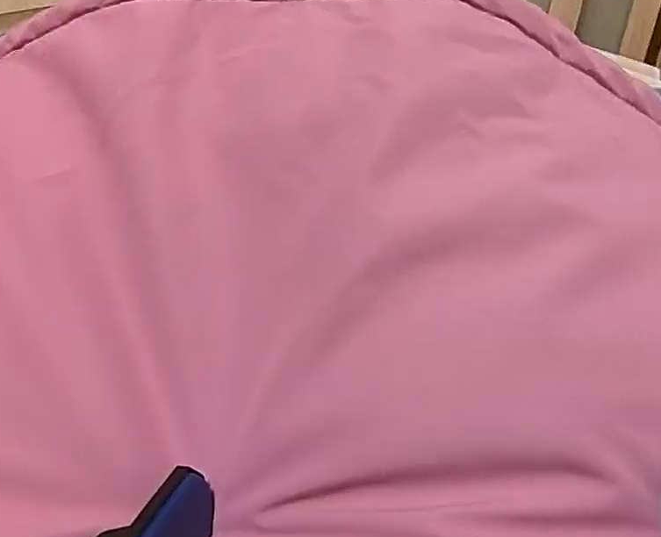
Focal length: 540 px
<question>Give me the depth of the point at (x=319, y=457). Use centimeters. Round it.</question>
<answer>11 cm or so.</answer>
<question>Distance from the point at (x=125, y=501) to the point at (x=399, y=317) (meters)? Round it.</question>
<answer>~0.08 m</answer>
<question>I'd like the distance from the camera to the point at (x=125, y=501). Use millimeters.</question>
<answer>113 mm from the camera.</answer>
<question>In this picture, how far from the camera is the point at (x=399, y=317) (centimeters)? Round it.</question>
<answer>It's roughly 13 cm from the lens.</answer>
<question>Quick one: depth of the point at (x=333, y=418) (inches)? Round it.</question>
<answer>5 in.</answer>
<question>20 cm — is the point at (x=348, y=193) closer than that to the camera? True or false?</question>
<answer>True.</answer>
